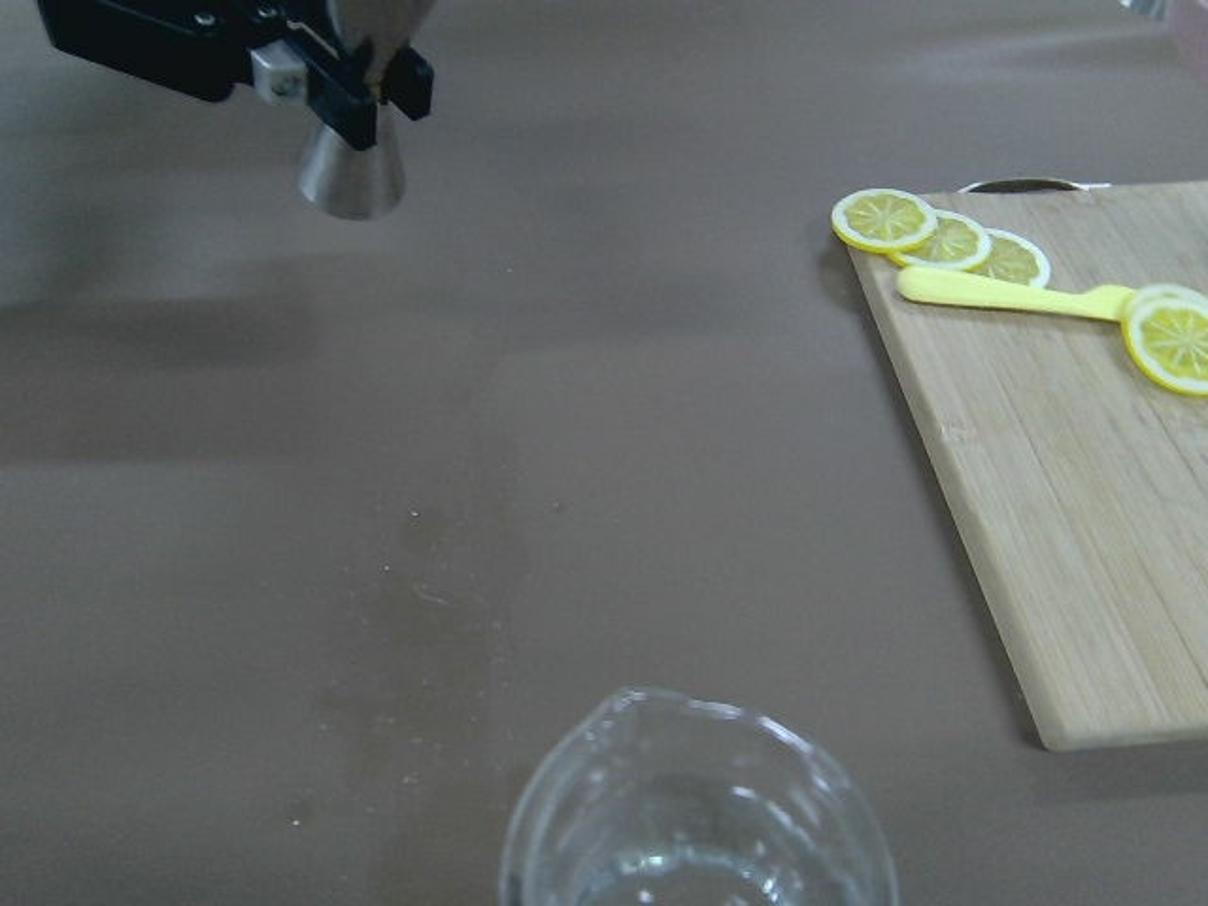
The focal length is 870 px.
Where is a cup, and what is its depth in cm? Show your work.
Pixel: (676, 801)
Endpoints: (521, 797), (863, 797)
Apparent span = 863 - 521 = 342 px
True span ≈ 12.6 cm
Depth = focal length * true span / apparent span = 870 * 12.6 / 342 = 32.1 cm
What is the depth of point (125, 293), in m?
0.493
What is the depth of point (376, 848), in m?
0.311
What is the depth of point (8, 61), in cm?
65.3
